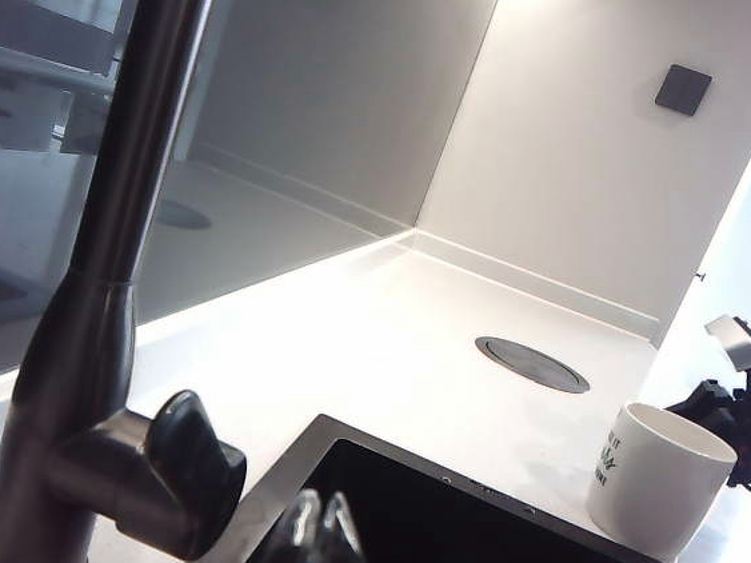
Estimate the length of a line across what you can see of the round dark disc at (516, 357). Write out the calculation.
Physical span: about 17.2 cm
Endpoints: (477, 339), (588, 390)
Apparent span = sqrt((588 - 477)^2 + (390 - 339)^2) = 122 px
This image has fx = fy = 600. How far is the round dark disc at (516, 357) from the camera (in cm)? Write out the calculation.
Depth = focal length * physical span / apparent span = 600 * 17.2 / 122 = 84.6 cm
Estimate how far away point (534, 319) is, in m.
1.22
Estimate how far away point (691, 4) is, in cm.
127.4
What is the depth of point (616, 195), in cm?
136.9
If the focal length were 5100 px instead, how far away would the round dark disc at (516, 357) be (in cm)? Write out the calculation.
Depth = focal length * physical span / apparent span = 5100 * 17.2 / 122 = 719.0 cm
